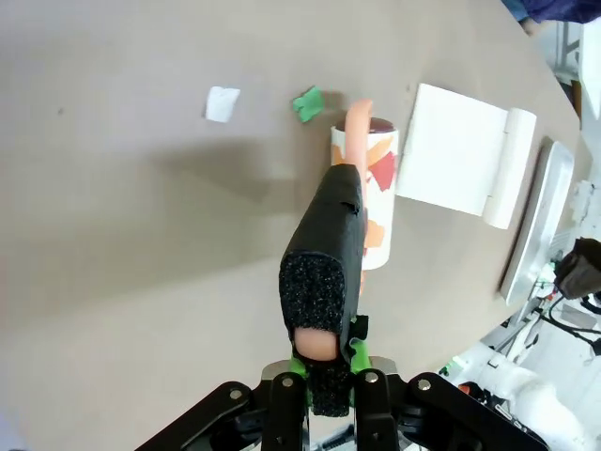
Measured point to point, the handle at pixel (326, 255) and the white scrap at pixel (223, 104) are 13.1 centimetres apart.
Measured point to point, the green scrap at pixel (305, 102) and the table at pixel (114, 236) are 14.3 centimetres apart.
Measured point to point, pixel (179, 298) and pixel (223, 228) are 5.5 centimetres apart.
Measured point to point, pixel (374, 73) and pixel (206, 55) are 13.0 centimetres apart.
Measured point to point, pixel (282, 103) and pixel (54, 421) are 28.1 centimetres apart.
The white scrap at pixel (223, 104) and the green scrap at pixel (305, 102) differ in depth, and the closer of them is the white scrap.
